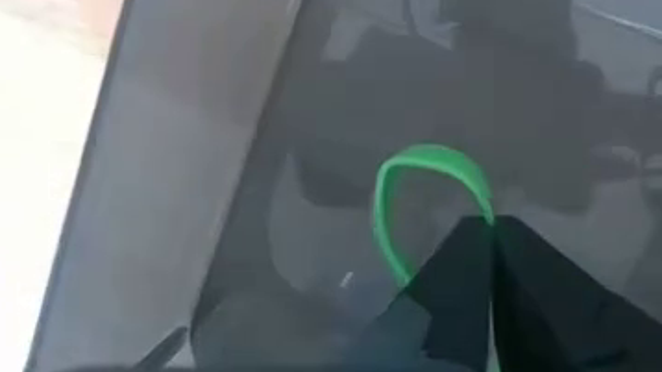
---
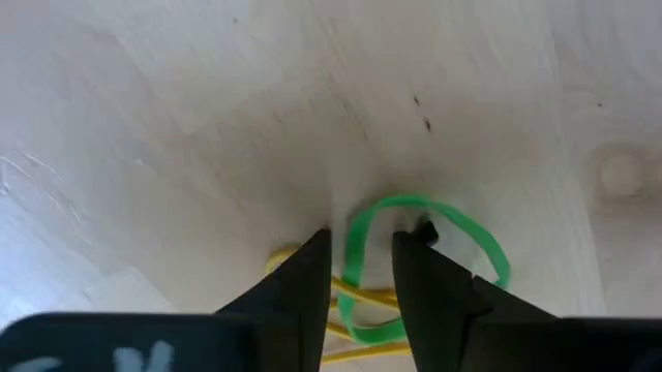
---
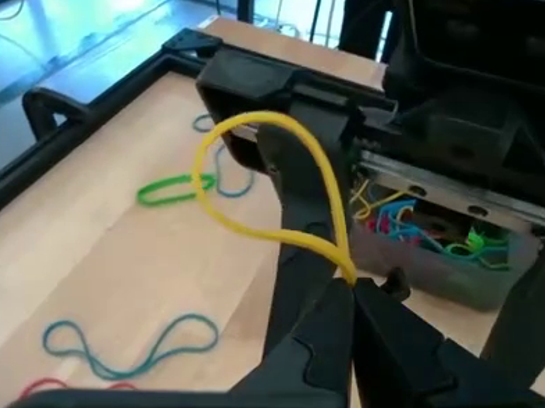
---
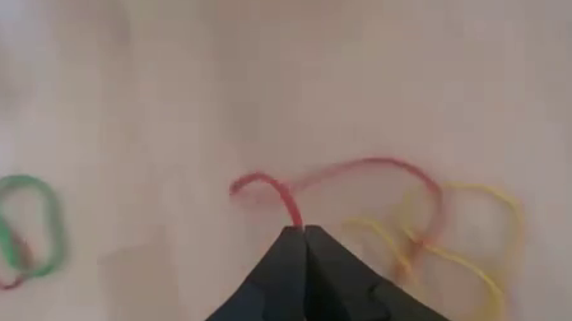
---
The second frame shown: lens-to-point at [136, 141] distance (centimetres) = 8
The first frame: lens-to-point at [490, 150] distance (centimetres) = 13
